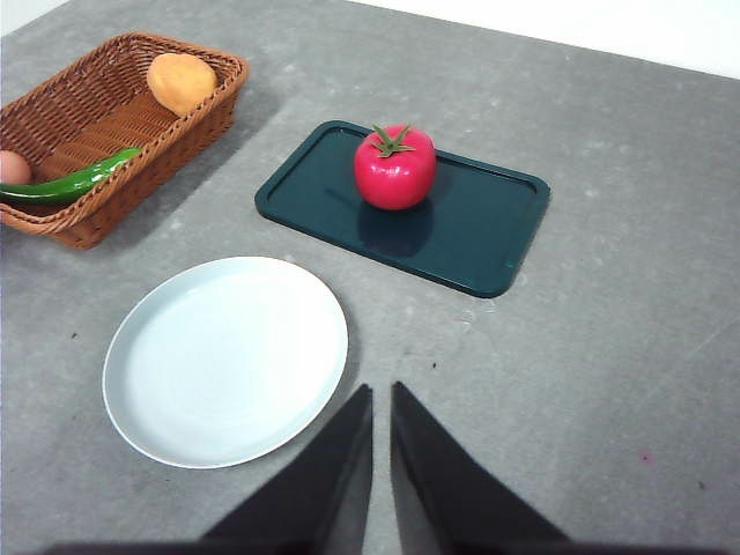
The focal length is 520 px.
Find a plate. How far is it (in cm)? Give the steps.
Pixel: (224, 361)
Edge pixels: (111, 419), (339, 305)
Size in the image = √((339 - 111)² + (419 - 305)²) = 255 px
True size ≈ 18.3 cm
Distance from the camera = focal length × true size / size in the image = 520 × 18.3 / 255 = 37.3 cm
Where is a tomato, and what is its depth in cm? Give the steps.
Pixel: (394, 158)
Edge pixels: (394, 125), (394, 209)
Size in the image = 209 - 125 = 84 px
True size ≈ 8.1 cm
Distance from the camera = focal length × true size / size in the image = 520 × 8.1 / 84 = 50.1 cm
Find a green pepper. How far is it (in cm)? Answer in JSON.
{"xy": [65, 190], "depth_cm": 48.3}
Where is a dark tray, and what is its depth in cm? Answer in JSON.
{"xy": [464, 239], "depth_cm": 48.6}
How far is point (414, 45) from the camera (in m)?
0.715
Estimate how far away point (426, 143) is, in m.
0.480
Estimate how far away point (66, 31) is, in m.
0.762
